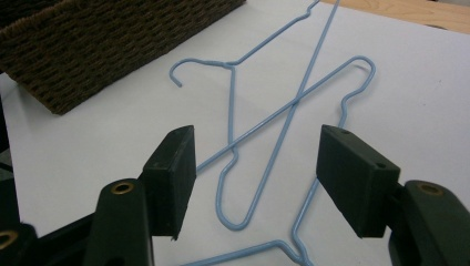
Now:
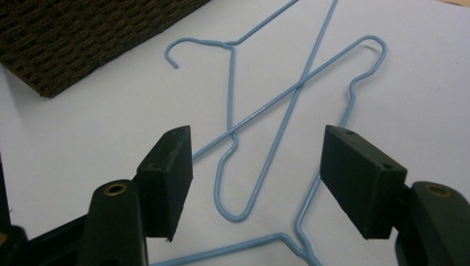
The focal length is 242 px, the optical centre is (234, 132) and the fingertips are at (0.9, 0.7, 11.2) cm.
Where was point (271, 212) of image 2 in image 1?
[269, 221]
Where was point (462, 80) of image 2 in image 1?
[445, 96]
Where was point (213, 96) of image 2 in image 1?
[215, 113]
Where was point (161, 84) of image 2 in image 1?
[166, 102]
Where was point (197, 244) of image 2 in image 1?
[199, 252]
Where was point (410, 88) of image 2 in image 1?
[397, 104]
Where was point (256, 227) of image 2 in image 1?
[255, 235]
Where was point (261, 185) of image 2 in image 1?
[259, 195]
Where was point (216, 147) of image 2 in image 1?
[218, 161]
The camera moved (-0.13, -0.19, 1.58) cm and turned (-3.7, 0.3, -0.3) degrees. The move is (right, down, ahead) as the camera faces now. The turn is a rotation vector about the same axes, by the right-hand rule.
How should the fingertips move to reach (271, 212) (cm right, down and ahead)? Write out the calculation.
Match in image 1: (269, 221)
Lens distortion: small
With the camera's turn undone = (269, 221) rotated by (3.7, -0.3, 0.3) degrees = (267, 204)
Shift in y = 204 - 212 = -8 px, too small to triangulate
Depth ≈ 18.5 cm
Right of the camera = (x - centre x) × depth / focal length = (271 - 234) × 18.5 / 242 = 2.8 cm
Down from the camera = (y - centre y) × depth / focal length = (212 - 132) × 18.5 / 242 = 6.1 cm
From the fingertips = (right, down, depth) - fingertips = (2.8, 6.1, 18.5) - (0.9, 0.7, 11.2) = (1.9, 5.4, 7.3) cm
Between the fingers? no
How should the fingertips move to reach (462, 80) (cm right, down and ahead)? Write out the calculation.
Match in image 1: (445, 96)
Lens distortion: small
With the camera's turn undone = (445, 96) rotated by (3.7, -0.3, 0.3) degrees = (445, 81)
Shift in x = 445 - 462 = -17 px
Pixels from centre = 445 - 234 = 211 px
Depth = (focal length × move right - pixels from centre × move ahead) / shift = (242 × (-0.13) - 211 × 1.58) / (-17) = (-31.46 - 333.38) / (-17) = -364.84 / (-17) = 21.5 cm
Right of the camera ≈ 20.5 cm
Down from the camera ≈ -4.7 cm
From the fingertips = (right, down, depth) - fingertips = (20.5, -4.7, 21.5) - (0.9, 0.7, 11.2) = (19.6, -5.4, 10.3) cm
Between the fingers? no
